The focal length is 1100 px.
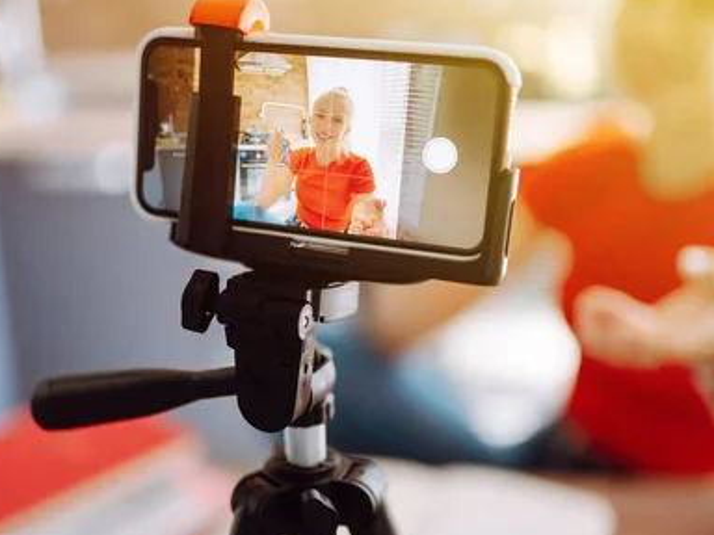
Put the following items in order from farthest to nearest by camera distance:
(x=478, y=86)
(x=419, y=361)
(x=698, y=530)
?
1. (x=419, y=361)
2. (x=698, y=530)
3. (x=478, y=86)

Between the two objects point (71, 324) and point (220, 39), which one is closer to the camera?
point (220, 39)

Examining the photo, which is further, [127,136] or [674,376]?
[127,136]

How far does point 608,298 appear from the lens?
3.69 feet

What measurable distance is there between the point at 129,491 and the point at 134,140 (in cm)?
51

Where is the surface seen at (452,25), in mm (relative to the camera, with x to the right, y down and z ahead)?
(206, -522, 2383)

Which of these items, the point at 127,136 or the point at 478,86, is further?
the point at 127,136

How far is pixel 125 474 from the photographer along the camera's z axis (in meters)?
1.02

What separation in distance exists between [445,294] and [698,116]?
0.74m

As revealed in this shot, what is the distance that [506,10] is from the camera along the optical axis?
235 cm

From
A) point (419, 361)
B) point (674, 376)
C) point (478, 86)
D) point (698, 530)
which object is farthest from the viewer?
point (419, 361)

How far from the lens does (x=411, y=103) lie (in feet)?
1.84

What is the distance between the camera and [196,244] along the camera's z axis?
1.96 feet

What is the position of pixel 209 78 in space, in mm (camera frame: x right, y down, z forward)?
(-79, -100, 584)

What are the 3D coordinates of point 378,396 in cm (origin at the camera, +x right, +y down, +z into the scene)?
(3, 19, 161)

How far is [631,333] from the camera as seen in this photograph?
1.07m

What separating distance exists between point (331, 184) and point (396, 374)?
4.02 ft

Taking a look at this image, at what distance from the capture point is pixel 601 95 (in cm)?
223

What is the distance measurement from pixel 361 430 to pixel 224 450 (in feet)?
2.49

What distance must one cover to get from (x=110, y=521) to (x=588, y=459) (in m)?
0.72

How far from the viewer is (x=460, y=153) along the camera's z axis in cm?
56

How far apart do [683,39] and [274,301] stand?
2.89 ft

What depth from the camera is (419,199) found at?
57 cm
